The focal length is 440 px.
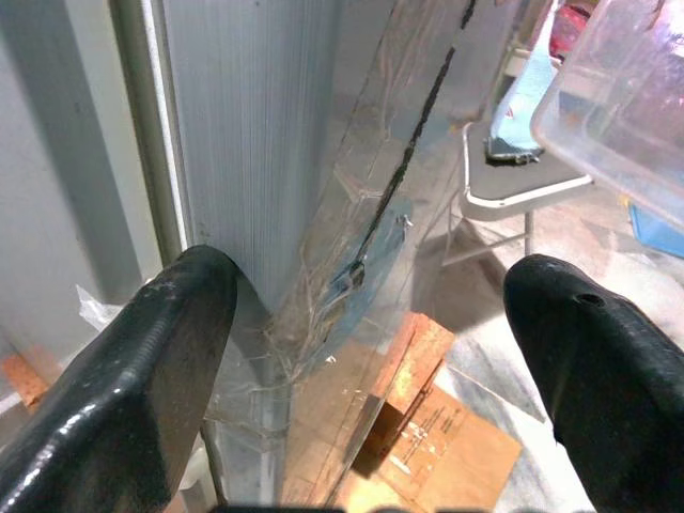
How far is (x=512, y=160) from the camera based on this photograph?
83.5 centimetres

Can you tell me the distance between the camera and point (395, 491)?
2.436ft

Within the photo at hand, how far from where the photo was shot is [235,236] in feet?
0.306

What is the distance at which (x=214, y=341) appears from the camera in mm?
89

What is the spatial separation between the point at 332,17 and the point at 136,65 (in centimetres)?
4.7

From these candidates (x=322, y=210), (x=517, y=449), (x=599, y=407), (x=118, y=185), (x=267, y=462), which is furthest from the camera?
(x=517, y=449)

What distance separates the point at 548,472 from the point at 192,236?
3.118 ft

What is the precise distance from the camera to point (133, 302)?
0.074m

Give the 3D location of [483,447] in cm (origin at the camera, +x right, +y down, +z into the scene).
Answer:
(25.4, 34.6, 79.5)

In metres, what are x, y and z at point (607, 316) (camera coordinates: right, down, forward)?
(0.043, 0.010, 0.071)

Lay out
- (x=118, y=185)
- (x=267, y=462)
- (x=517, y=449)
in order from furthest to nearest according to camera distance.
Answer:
(x=517, y=449)
(x=267, y=462)
(x=118, y=185)

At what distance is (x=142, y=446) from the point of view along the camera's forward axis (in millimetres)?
61

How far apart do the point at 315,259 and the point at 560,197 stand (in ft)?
2.795

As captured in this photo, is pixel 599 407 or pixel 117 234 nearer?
pixel 599 407

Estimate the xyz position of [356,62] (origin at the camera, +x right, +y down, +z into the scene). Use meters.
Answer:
(0.002, -0.035, 0.078)

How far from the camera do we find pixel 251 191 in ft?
0.281

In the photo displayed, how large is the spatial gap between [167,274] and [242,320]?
0.085 ft

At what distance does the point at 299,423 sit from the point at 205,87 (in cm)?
12.4

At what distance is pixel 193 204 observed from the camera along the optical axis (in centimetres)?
9.6

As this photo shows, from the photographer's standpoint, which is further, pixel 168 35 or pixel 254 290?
pixel 254 290

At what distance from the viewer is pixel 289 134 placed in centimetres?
7.8

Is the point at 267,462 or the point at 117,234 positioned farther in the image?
the point at 267,462
